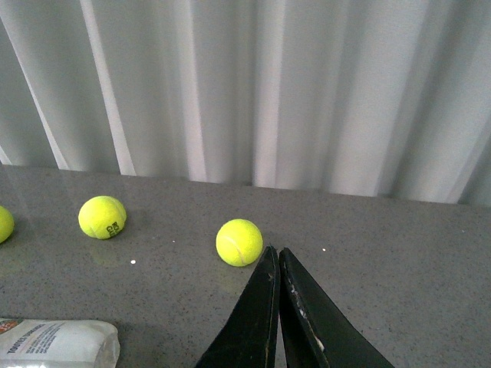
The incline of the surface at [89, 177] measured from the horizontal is 0 degrees.
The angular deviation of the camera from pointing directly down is 58 degrees.
